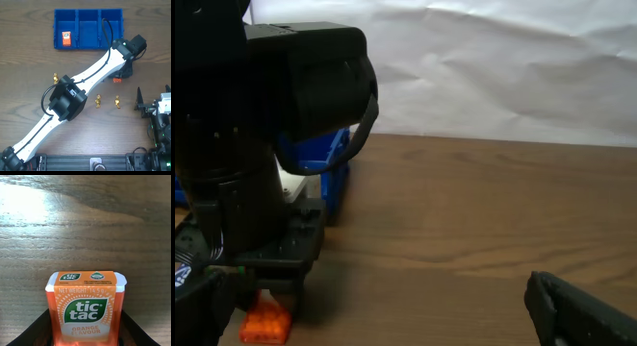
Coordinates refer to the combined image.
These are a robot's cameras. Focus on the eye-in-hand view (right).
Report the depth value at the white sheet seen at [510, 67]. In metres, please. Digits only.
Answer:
0.550
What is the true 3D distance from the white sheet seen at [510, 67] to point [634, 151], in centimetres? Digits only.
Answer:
28.6
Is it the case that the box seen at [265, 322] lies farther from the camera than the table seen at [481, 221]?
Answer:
no
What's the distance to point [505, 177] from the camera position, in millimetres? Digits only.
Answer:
498
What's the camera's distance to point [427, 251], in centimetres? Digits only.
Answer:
34.8
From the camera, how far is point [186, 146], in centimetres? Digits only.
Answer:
15.1
